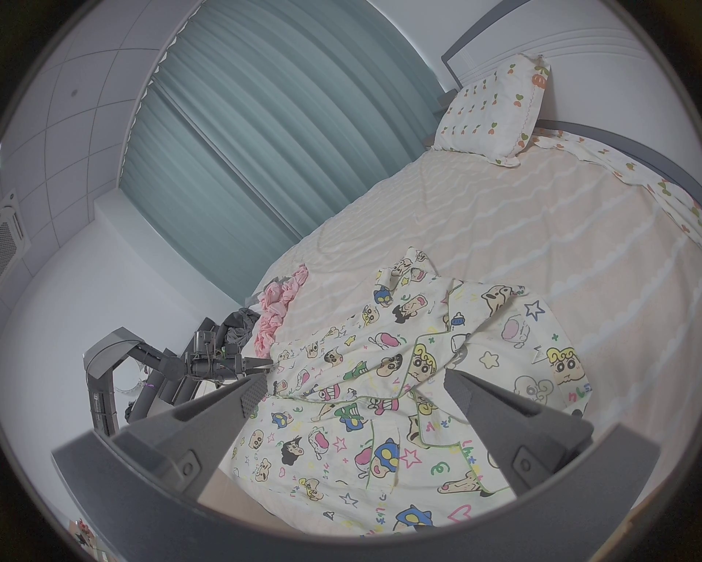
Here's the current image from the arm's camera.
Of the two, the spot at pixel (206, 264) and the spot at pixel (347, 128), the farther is the spot at pixel (206, 264).
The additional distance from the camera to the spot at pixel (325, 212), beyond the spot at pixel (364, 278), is 110.3 cm.
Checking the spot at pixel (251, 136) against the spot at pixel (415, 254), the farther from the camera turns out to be the spot at pixel (251, 136).
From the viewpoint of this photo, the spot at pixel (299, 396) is 33.2 cm away.
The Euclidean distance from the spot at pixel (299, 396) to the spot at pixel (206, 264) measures 255.0 cm.
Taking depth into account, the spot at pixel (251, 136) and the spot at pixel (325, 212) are 90.8 cm apart.
